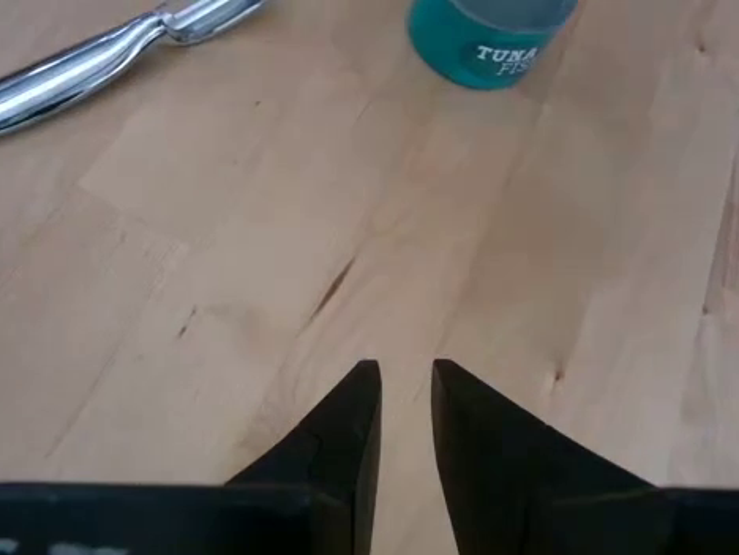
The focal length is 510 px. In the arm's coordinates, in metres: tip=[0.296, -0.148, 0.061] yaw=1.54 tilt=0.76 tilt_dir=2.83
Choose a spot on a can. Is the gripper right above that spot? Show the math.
Can: at (493, 38)
Going straight down, the gripper lands at: (337, 418)
Offset right in the image ~ 0.054 m
Offset up in the image ~ 0.143 m
Image right, in the arm's axes = (cos(yaw), sin(yaw)) = (cos(1.54), sin(1.54)) = (0.031, 1.000)
Image up, in the arm's axes = (-sin(yaw), cos(yaw)) = (-1.000, 0.031)
Move = offset right * image right + offset up * image up = 0.054 * (0.031, 1.000) + 0.143 * (-1.000, 0.031) = (-0.141, 0.058) m
Target = tip + move = (0.296, -0.148) + (-0.141, 0.058) = (0.155, -0.090) m
Distance to move = sqrt((-0.141)**2 + 0.058**2) = 0.152 m
Lined up (within 0.02 m)? 0.152 >= 0.02, so no
